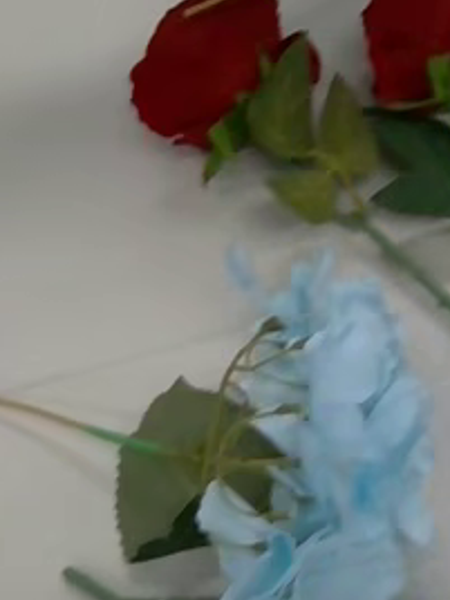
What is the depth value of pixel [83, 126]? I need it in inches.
20.8 inches
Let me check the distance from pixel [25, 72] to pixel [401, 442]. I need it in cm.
36.8 centimeters
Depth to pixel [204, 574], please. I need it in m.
0.363 meters
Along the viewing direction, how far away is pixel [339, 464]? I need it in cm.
28.6 centimeters
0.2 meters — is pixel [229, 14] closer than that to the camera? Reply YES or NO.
NO
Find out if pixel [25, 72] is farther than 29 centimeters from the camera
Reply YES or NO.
YES
